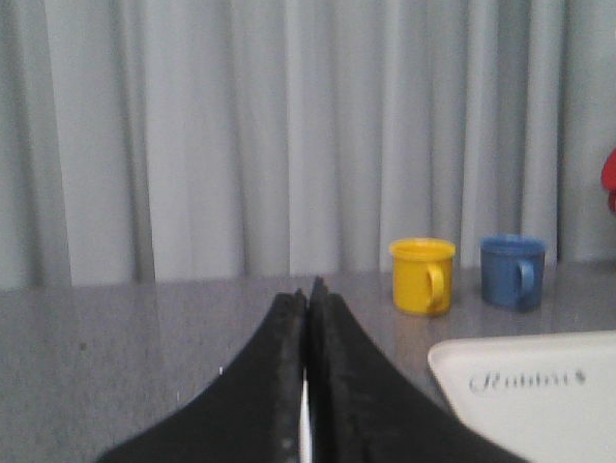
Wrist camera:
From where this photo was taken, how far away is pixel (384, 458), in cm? 6.0
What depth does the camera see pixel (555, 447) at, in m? 0.338
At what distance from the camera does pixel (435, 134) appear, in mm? 735
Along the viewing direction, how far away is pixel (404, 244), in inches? 24.8
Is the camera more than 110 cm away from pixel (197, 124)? No.
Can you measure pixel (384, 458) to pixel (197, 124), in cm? 69.2
